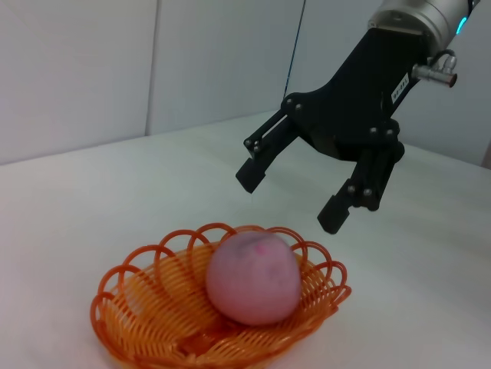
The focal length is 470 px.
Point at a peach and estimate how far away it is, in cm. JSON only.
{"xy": [252, 279], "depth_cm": 28.7}
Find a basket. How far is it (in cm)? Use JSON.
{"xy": [139, 308], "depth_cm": 28.3}
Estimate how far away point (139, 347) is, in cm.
26.5
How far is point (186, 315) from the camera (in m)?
0.30
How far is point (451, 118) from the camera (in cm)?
78.0
